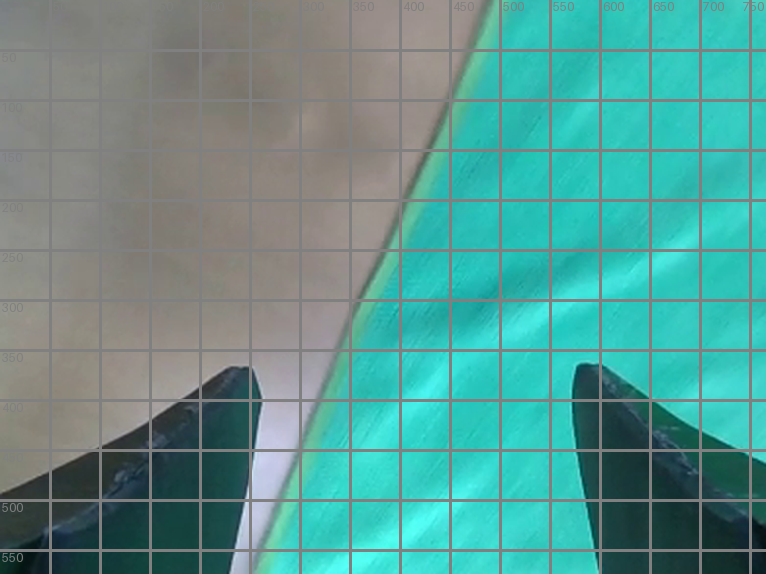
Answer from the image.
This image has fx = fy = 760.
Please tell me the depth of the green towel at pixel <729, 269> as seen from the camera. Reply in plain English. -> Its depth is about 286 millimetres.
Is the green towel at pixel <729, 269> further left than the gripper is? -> No.
